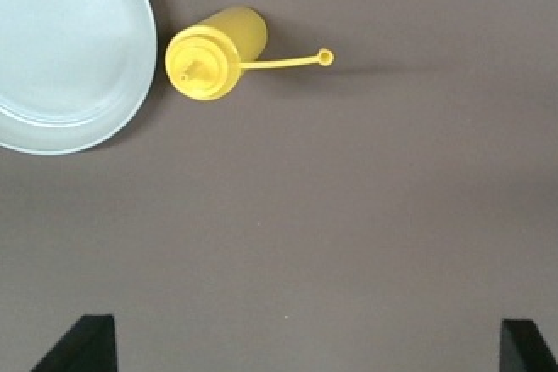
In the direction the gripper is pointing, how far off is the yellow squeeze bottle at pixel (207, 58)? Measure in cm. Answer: 24.4 cm
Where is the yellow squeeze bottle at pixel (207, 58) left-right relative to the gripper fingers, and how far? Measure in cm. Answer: left: 7.7 cm
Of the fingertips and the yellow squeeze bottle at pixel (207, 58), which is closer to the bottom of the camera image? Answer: the fingertips
